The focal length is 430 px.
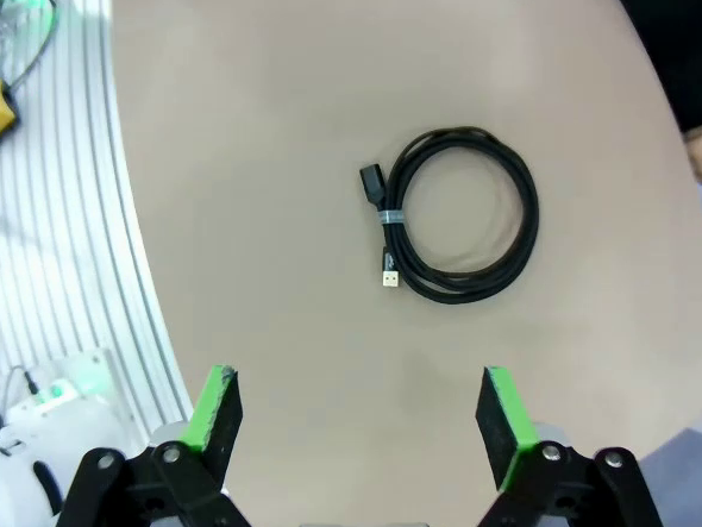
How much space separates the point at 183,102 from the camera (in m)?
0.360

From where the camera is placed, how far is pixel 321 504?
356mm

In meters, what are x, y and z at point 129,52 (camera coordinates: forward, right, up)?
(0.360, -0.225, 0.215)

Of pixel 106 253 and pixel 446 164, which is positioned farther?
pixel 106 253

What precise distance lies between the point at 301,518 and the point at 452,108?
0.409 metres

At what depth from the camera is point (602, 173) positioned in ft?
1.246

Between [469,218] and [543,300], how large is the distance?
105 mm

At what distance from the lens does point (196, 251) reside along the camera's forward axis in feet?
1.166

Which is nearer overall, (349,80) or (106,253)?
(349,80)

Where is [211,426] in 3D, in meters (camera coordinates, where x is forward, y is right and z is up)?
(0.104, -0.037, -0.043)

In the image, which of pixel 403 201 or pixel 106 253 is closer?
pixel 403 201

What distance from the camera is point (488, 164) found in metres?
0.373

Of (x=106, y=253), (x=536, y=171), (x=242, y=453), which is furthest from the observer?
(x=106, y=253)

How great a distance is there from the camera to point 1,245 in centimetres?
48.5

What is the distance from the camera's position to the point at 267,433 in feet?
1.162

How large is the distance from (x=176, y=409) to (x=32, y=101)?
51.0cm

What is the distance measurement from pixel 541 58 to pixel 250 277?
36.4cm

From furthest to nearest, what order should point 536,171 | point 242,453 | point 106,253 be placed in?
point 106,253, point 536,171, point 242,453

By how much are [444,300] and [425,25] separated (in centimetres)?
26.8

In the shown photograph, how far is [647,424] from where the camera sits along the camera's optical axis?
0.377 meters

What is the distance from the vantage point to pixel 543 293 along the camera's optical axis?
37.1cm

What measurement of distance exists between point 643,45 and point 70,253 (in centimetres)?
78.7

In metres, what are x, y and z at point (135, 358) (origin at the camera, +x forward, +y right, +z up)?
(0.492, -0.276, -0.122)
